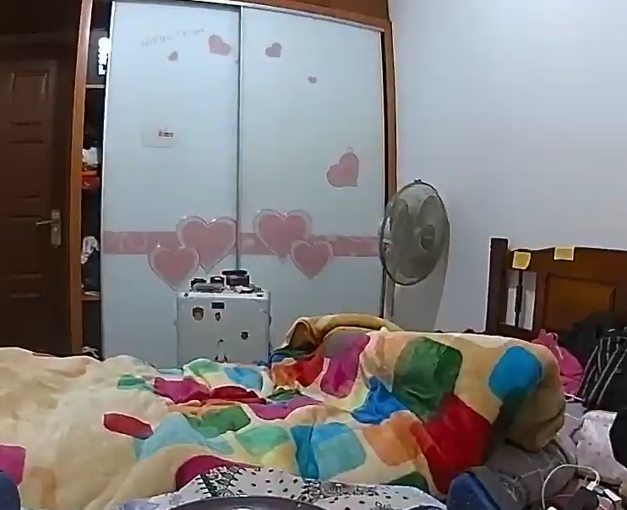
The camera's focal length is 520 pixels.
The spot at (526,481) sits 83cm from the camera.
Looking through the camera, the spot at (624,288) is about 138cm away.
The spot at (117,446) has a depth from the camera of 68cm.
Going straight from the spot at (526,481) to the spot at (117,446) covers 71cm.
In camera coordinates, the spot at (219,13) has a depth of 232cm.
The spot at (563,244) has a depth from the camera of 166cm.
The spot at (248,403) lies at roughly 105cm from the camera.
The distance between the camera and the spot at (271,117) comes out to 242cm.
